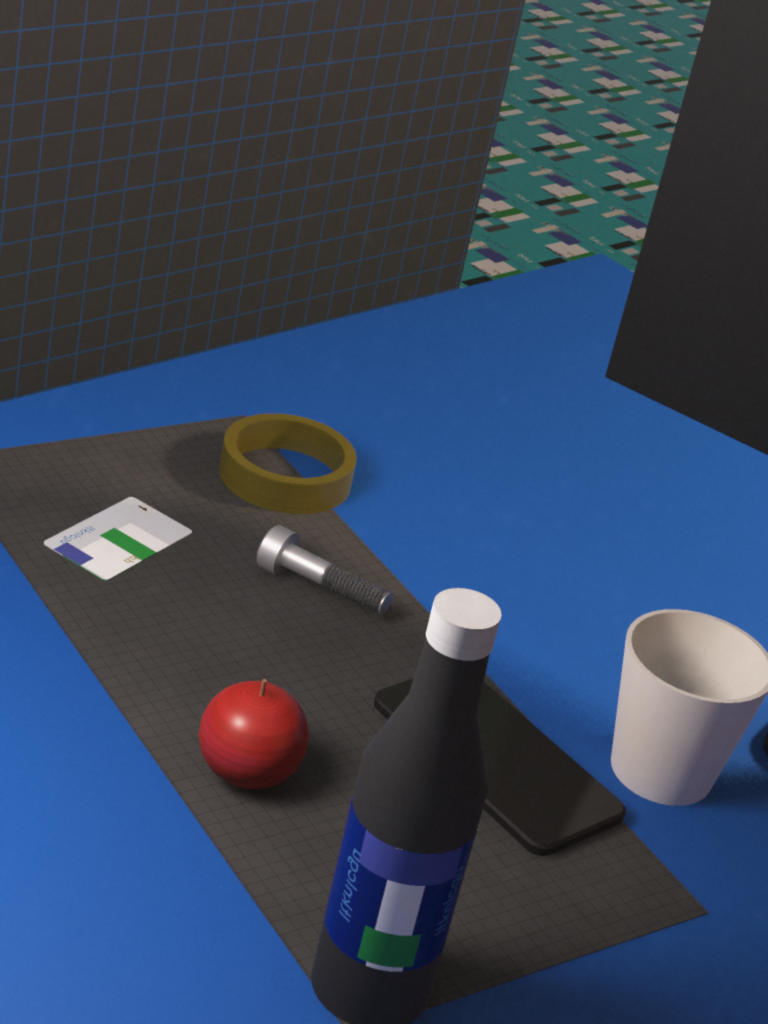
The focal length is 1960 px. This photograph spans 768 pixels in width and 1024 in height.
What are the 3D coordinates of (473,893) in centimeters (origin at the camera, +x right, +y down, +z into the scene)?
(4.8, 20.3, 104.3)

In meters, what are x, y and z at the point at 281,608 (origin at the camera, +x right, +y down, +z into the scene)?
(-0.064, 0.060, 1.229)

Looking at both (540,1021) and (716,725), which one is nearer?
(540,1021)

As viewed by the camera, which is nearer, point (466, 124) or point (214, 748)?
point (214, 748)

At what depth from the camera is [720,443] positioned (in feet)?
5.010

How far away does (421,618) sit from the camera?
124.9cm

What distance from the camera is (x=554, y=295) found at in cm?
170.0

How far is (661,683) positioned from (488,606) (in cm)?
26.0

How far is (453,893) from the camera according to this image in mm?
918

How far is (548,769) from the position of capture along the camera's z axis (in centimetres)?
113.1

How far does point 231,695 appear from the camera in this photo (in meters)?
1.062

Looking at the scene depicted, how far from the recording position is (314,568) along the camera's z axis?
4.062ft

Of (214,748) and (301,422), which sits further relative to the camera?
(301,422)

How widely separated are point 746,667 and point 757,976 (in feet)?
0.625

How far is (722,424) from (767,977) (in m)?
0.352

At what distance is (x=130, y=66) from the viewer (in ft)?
4.994

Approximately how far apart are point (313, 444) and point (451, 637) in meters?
0.557

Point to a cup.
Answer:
[676, 724]
